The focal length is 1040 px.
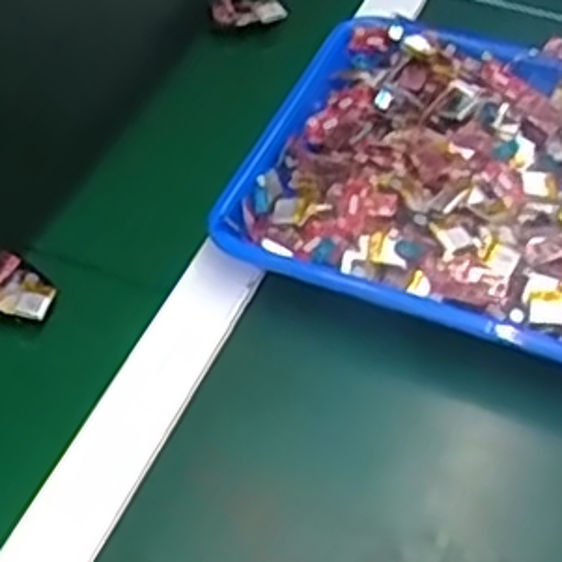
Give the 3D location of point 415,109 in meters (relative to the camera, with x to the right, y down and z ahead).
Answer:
(0.082, -0.105, 0.661)

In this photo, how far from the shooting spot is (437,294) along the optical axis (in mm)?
545

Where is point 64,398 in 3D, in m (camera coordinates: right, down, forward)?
(-0.122, 0.066, 0.574)

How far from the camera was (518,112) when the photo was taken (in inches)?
25.46

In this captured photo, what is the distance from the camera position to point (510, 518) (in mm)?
493

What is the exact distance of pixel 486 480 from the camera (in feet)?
1.678

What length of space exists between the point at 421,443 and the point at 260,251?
0.435 feet

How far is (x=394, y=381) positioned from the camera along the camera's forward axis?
0.550m

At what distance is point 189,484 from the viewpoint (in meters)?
0.495

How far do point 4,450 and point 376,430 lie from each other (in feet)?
0.706

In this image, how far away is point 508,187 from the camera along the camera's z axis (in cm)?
61.9

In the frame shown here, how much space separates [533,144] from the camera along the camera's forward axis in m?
0.648

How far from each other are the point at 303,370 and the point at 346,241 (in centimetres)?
7.9

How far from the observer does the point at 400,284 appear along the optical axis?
0.559 m

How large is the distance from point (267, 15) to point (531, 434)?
1.199ft

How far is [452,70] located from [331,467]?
0.958 feet

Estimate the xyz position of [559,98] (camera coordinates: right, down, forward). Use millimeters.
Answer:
(174, -114, 684)
